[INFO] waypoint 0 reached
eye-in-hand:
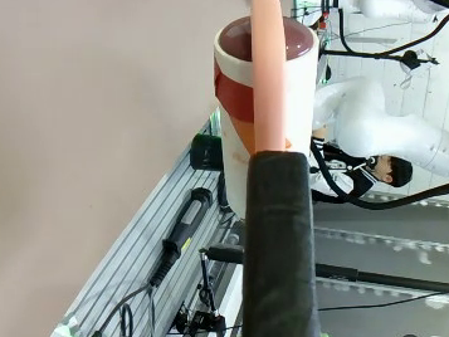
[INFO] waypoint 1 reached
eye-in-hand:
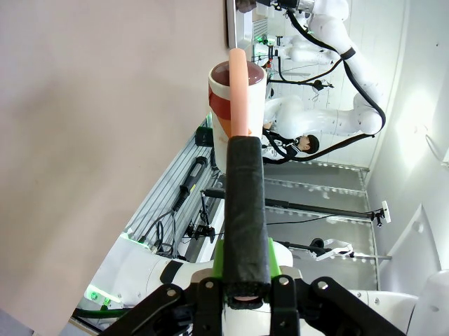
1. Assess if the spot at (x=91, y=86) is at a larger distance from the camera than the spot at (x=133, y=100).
nope
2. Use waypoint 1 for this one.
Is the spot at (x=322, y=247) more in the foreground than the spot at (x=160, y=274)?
nope
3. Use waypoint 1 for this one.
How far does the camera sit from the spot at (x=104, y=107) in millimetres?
276 mm
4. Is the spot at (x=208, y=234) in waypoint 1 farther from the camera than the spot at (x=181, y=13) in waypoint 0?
yep
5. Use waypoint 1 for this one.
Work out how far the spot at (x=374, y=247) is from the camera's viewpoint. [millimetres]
2963 mm
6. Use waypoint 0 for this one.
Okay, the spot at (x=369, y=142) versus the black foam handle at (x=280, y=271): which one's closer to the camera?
the black foam handle at (x=280, y=271)
